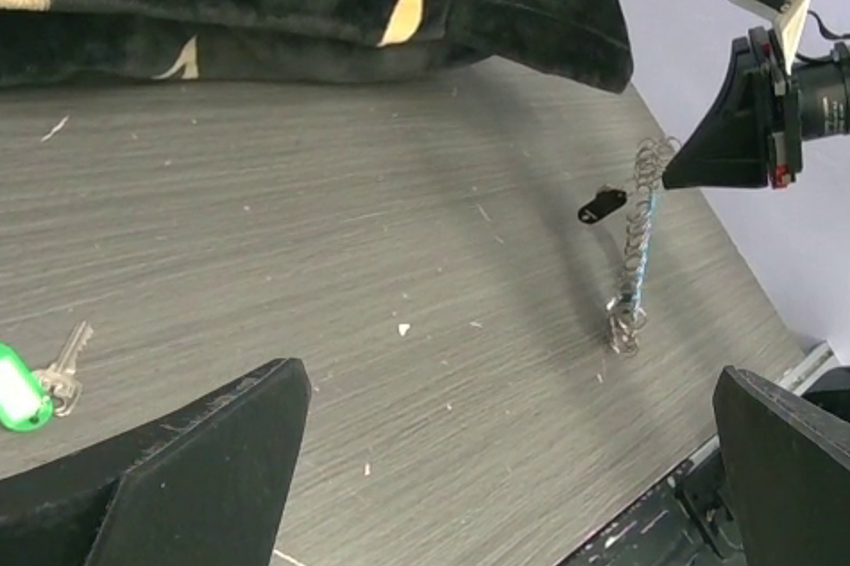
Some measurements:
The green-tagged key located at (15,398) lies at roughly 329 mm from the camera.
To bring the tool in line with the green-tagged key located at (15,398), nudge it left.
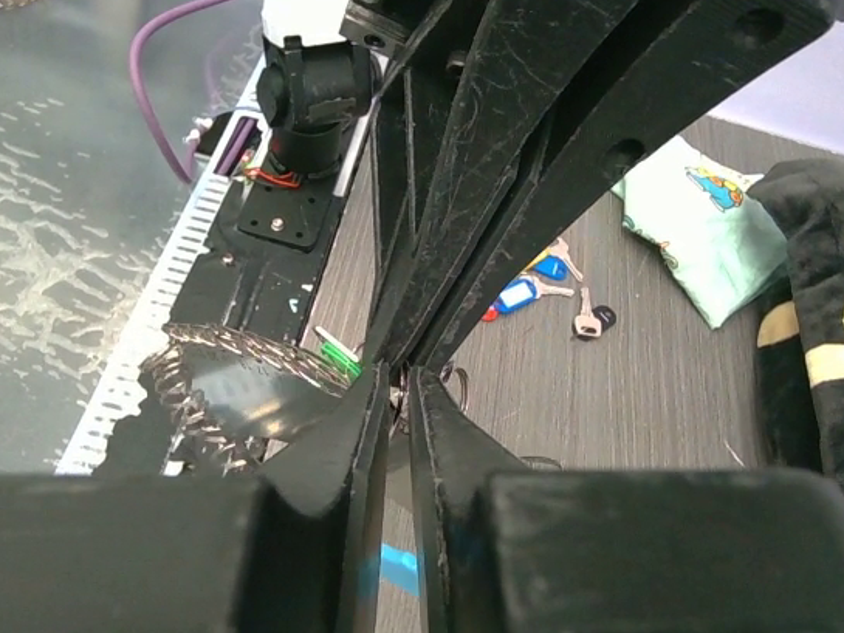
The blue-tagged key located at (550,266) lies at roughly 570 mm from the camera.
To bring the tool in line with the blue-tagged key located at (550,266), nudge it right.
